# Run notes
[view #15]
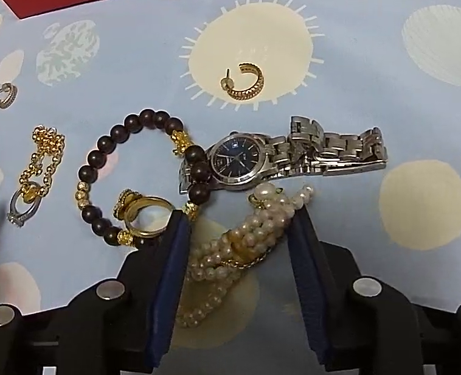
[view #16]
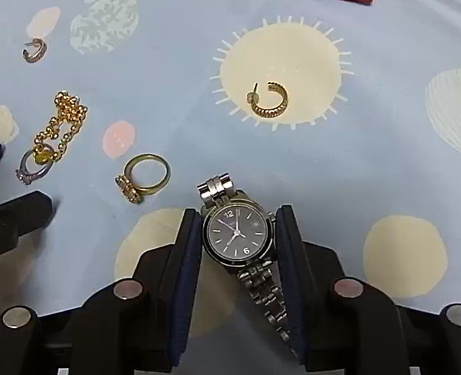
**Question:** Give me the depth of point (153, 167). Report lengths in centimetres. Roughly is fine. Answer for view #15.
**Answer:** 16

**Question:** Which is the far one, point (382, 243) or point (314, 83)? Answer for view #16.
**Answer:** point (314, 83)

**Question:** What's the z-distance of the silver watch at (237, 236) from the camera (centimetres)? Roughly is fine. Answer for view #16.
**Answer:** 12

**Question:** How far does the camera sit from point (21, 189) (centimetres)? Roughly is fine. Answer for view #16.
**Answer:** 17

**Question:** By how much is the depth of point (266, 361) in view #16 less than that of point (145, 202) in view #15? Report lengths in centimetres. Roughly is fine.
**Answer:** 2

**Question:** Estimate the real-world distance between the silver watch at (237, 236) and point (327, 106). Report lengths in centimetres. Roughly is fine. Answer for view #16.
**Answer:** 8

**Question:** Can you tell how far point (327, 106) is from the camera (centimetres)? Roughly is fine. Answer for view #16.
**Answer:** 16

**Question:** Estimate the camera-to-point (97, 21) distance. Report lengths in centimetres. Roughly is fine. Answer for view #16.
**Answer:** 21

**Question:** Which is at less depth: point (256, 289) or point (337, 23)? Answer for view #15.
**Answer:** point (256, 289)

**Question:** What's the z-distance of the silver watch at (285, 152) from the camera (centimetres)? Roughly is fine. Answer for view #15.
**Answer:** 14

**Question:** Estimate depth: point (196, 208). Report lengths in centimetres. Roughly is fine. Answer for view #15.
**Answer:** 14

